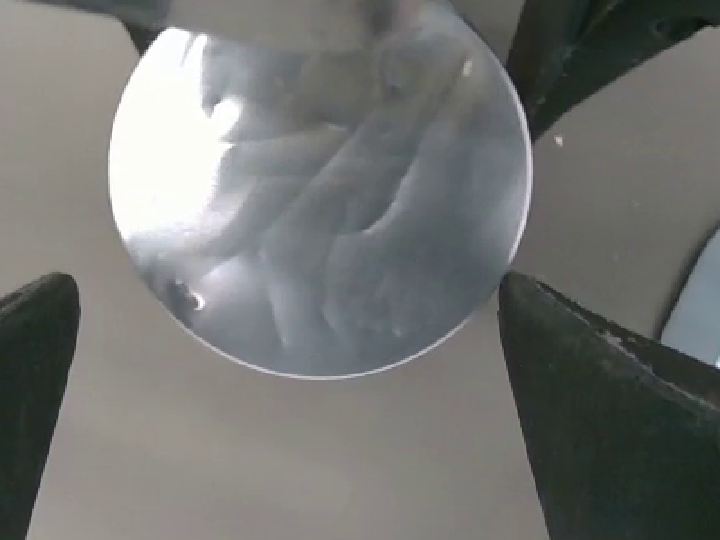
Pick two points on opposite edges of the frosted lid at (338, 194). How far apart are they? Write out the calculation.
Physical size ≈ 8.4 cm
Endpoints: (113, 220), (532, 172)
Apparent size = √((532 - 113)² + (220 - 172)²) = 422 px
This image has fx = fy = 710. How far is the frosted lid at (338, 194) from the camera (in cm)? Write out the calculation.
Distance = focal length × physical size / apparent size = 710 × 8.4 / 422 = 14.1 cm
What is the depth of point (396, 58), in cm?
13.5
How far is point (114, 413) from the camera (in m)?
0.267
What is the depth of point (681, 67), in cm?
22.9
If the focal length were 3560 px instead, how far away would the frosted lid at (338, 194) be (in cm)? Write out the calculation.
Distance = focal length × physical size / apparent size = 3560 × 8.4 / 422 = 70.9 cm
